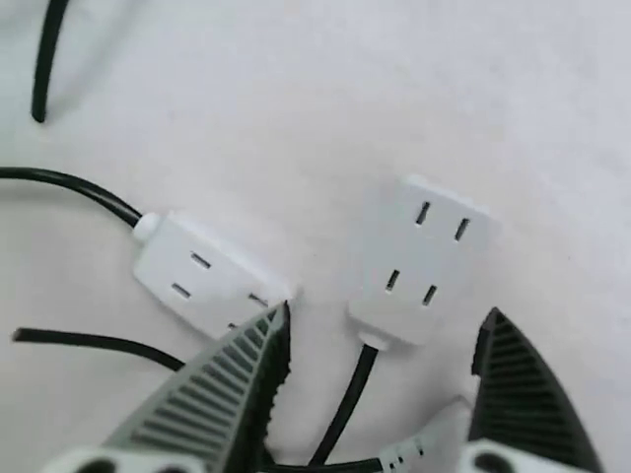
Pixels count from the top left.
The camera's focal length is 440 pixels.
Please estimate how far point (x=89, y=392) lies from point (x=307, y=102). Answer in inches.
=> 5.3 inches
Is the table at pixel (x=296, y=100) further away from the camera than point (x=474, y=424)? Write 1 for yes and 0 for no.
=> 1
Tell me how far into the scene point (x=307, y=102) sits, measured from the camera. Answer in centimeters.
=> 14.5 centimeters
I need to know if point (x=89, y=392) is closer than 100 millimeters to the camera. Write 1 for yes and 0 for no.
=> 0
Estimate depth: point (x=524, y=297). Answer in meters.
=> 0.151 meters
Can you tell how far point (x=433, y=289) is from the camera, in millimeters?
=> 134 millimeters
